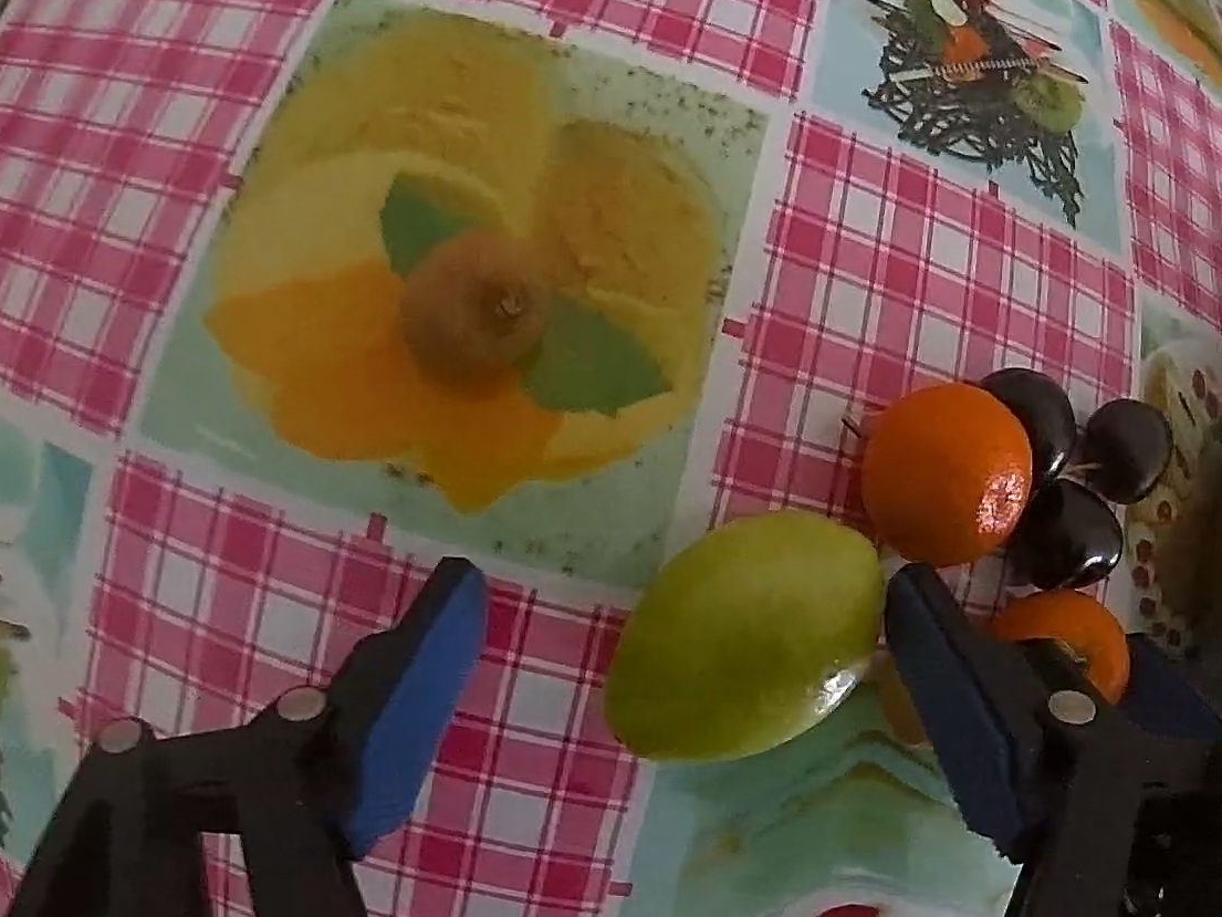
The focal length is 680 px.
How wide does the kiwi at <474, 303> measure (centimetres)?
2.7 cm
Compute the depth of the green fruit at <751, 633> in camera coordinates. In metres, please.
0.098 m
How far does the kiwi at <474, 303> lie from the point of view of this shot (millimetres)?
108 mm
